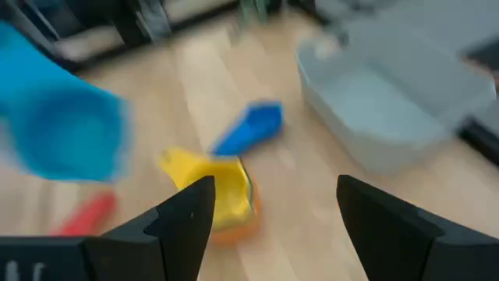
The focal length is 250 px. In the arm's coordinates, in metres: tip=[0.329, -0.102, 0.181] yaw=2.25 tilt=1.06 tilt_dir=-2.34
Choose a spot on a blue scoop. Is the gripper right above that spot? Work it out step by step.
Blue scoop: pixel (257, 127)
Going straight down, the gripper lands at: (300, 278)
Error right in the image ~ -0.035 m
Error up in the image ~ 0.189 m
Image right, in the arm's axes = (cos(yaw), sin(yaw)) = (cos(2.25), sin(2.25)) = (-0.628, 0.778)
Image up, in the arm's axes = (-sin(yaw), cos(yaw)) = (-0.778, -0.628)
Move = error right * image right + error up * image up = -0.035 * (-0.628, 0.778) + 0.189 * (-0.778, -0.628) = (-0.125, -0.146) m
New position = tip + move = (0.329, -0.102) + (-0.125, -0.146) = (0.204, -0.248) m
Distance to move = sqrt((-0.125)**2 + (-0.146)**2) = 0.192 m
Lined up (within 0.02 m)? 0.192 >= 0.02, so no
